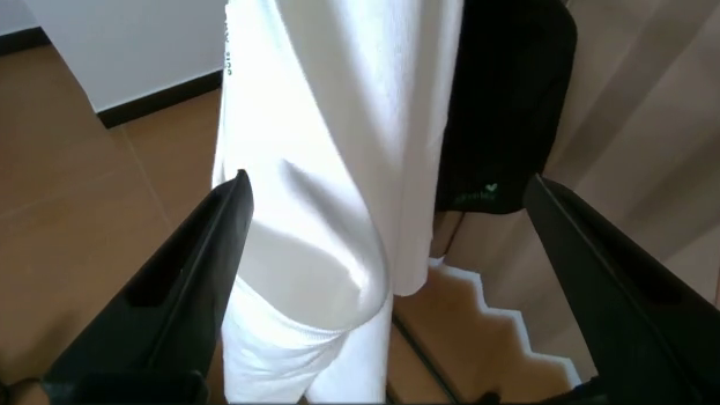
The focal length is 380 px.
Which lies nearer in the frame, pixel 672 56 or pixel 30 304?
pixel 672 56

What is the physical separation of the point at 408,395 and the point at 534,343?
441 mm

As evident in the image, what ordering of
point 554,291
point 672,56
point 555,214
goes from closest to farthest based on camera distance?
1. point 555,214
2. point 672,56
3. point 554,291

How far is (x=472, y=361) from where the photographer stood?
1205mm

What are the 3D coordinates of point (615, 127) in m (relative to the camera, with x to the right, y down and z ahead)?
(0.463, -0.135, 0.675)

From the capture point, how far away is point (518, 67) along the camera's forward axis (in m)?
0.482

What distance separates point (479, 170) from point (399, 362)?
2.586 ft

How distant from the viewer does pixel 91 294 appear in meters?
1.222

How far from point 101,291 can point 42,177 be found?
2.021 ft

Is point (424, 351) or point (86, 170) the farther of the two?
point (86, 170)

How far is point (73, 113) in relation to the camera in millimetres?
1697

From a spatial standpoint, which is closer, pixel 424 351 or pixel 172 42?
pixel 424 351

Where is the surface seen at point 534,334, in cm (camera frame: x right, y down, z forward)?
(56.1, 42.5, 119.7)

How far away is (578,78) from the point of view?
0.723 m

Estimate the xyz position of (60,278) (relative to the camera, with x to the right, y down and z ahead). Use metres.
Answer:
(-1.002, 0.253, 1.248)

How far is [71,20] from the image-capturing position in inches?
51.90

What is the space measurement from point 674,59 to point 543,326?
83.4 centimetres

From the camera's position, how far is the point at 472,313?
130.2cm

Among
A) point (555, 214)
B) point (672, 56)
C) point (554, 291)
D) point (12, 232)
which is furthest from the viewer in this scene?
point (12, 232)

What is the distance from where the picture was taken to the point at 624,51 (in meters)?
0.649

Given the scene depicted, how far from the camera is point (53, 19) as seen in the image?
1286mm

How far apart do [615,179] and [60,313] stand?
61.79 inches

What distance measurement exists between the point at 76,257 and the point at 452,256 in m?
1.314
